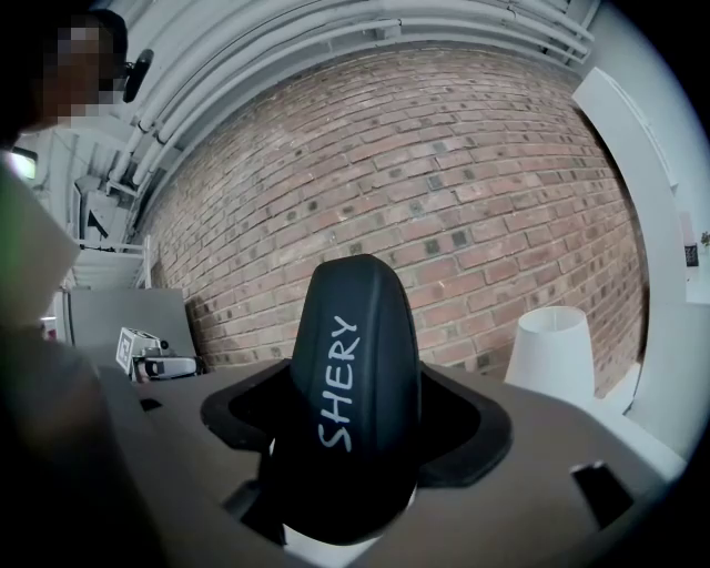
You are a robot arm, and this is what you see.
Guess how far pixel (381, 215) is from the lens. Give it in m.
0.454 m.
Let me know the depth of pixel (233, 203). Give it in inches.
Looks like 22.7 in.
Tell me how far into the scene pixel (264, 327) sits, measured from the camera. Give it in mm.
Its depth is about 534 mm.
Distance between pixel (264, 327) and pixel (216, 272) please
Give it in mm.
About 341 mm.
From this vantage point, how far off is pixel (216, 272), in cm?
Looks like 59.0 cm.
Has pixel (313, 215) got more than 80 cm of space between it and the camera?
No
